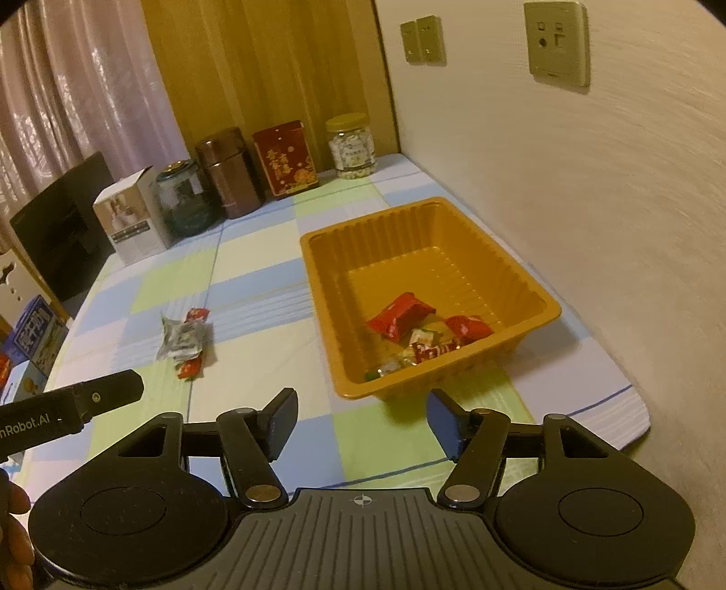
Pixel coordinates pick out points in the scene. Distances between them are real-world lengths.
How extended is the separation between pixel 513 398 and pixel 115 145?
1.873 m

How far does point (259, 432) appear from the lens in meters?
0.091

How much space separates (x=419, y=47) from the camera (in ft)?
1.490

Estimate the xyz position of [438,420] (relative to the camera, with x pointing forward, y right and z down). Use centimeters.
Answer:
(11.2, 2.7, 3.7)

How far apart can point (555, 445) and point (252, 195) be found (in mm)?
755

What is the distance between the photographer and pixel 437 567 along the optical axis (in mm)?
40

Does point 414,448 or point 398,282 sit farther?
point 398,282

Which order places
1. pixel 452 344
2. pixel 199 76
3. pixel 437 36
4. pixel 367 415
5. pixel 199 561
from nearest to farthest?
pixel 199 561 → pixel 367 415 → pixel 452 344 → pixel 437 36 → pixel 199 76

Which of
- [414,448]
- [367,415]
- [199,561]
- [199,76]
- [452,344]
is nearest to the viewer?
[199,561]

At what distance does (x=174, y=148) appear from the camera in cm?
132.1

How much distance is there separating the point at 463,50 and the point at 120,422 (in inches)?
27.26

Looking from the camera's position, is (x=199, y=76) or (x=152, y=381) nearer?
(x=152, y=381)

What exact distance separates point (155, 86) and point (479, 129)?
1.511 metres

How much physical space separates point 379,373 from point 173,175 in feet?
2.041

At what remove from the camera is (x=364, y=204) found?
24.66 inches

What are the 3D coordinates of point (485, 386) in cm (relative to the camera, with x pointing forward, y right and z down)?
(30.5, 11.9, 6.9)

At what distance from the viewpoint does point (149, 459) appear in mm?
60

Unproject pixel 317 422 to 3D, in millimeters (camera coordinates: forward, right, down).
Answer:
(317, -42, 104)

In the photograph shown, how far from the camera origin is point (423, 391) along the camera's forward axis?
0.316 metres

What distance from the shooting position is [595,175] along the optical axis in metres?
0.244

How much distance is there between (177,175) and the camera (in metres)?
0.611

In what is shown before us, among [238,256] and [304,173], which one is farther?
[304,173]

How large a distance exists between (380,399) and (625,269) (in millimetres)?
269
